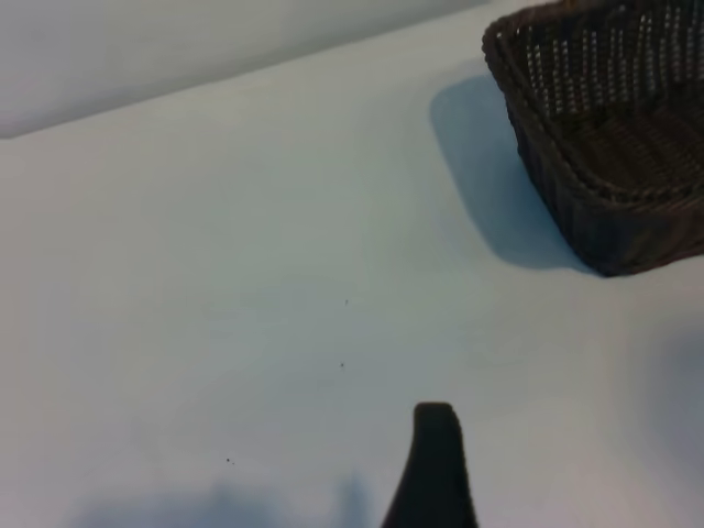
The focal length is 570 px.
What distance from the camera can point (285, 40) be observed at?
1.510 feet

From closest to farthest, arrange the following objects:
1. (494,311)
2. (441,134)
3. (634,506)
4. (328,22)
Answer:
(634,506) → (494,311) → (441,134) → (328,22)

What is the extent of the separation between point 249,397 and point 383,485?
78 millimetres

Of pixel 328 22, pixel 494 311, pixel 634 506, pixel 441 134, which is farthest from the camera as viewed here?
pixel 328 22

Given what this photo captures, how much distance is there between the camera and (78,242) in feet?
1.145

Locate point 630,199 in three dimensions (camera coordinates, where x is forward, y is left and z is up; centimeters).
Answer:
(24.9, -11.8, 2.2)

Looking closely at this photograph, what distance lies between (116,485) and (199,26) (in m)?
0.338

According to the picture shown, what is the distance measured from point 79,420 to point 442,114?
0.278m

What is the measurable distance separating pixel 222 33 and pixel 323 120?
138 mm

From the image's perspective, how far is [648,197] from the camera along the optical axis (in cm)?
24.8

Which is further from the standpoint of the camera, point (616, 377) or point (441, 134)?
point (441, 134)

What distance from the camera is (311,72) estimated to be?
0.418 meters

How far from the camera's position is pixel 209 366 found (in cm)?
29.6

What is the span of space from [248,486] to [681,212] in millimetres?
227

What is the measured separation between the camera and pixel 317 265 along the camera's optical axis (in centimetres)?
32.4

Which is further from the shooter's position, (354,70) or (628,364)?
(354,70)

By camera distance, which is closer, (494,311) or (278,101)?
(494,311)

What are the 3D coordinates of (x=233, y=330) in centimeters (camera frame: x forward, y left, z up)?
(30.6, 6.7, -4.4)

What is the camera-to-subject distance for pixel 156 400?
28.8 cm

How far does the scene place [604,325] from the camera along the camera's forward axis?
288 mm

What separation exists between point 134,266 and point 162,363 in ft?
0.221

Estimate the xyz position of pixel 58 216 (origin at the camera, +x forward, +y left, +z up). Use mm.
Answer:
(363, 190, 21)

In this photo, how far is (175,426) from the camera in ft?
0.919
